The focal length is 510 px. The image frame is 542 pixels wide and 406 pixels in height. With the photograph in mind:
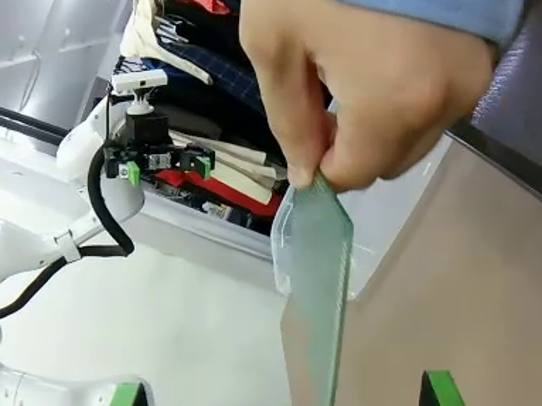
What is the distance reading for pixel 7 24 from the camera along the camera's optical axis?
119.30 inches

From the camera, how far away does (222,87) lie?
5.669 feet

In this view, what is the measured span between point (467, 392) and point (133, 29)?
171.8 centimetres

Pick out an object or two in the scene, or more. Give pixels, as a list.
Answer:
- PCB [317, 303]

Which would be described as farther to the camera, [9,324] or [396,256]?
[9,324]

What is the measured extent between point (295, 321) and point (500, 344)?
1.610 feet

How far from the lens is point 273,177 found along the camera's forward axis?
1923mm

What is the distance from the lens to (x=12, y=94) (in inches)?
143.81

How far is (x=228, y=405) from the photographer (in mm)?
2048

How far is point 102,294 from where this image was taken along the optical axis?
1873 mm

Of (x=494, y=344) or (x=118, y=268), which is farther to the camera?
(x=118, y=268)

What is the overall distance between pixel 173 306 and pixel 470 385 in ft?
5.37

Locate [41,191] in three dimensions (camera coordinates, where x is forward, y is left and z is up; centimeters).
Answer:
(181.7, 87.5, 5.4)

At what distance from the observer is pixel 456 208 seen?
51.0cm

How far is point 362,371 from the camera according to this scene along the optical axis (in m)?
0.56

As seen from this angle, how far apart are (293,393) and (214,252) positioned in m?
1.33

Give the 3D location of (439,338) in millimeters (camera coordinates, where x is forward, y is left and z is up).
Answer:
(450, -159, -126)

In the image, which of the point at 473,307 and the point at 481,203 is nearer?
the point at 473,307
